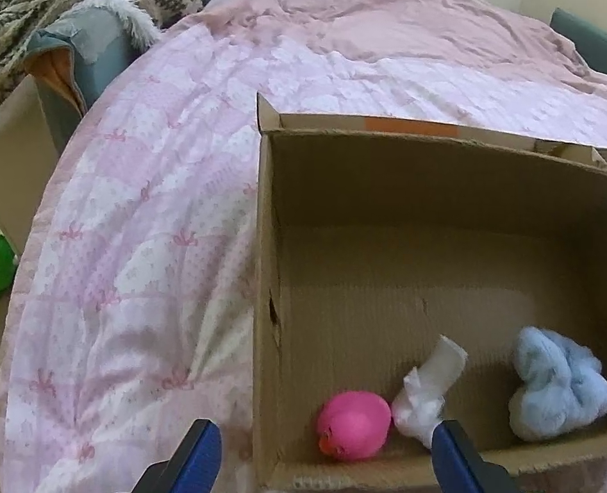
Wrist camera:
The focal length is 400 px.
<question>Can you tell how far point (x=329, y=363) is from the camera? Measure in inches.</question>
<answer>10.2</answer>
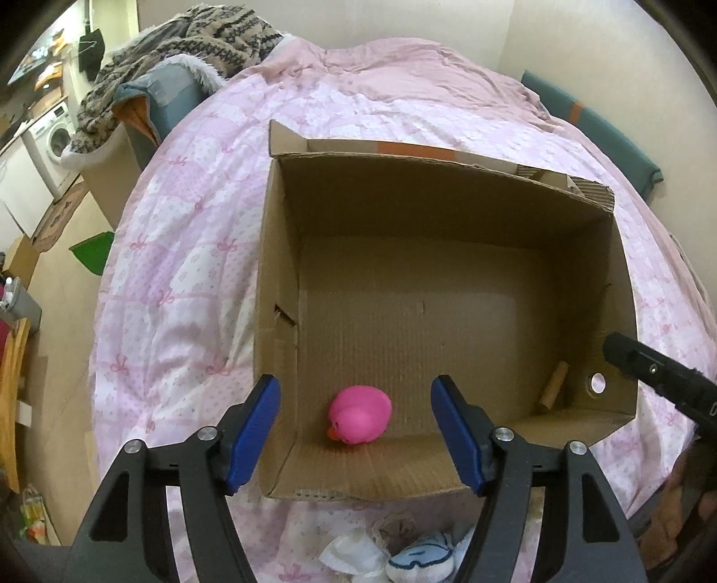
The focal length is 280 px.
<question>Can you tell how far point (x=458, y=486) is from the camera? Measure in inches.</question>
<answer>4.4</answer>
